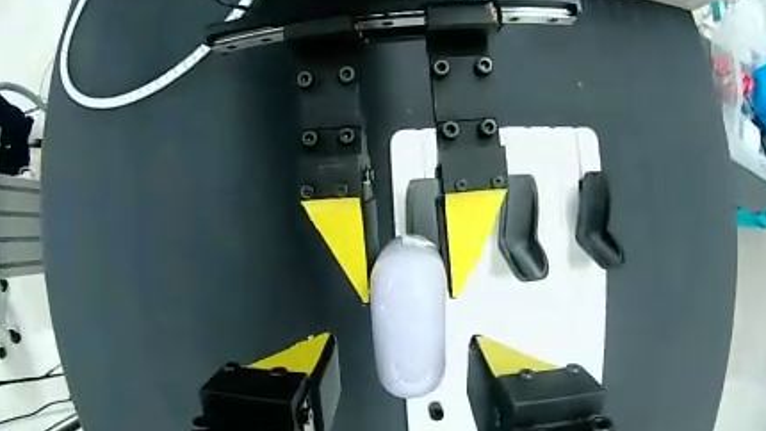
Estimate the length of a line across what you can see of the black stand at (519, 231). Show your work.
Real span ≈ 6.7 cm
Edges: (511, 175), (527, 280)
Span in the image = √((527 - 511)² + (280 - 175)²) = 106 px
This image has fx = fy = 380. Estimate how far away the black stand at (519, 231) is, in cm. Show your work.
Distance from the camera = focal length · real span / span in the image = 380 · 6.7 / 106 = 24.0 cm
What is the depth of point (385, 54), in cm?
26.7
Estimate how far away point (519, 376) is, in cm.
8.3
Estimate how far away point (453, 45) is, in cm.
11.6
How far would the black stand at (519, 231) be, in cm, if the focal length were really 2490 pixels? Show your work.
Distance from the camera = focal length · real span / span in the image = 2490 · 6.7 / 106 = 157.4 cm
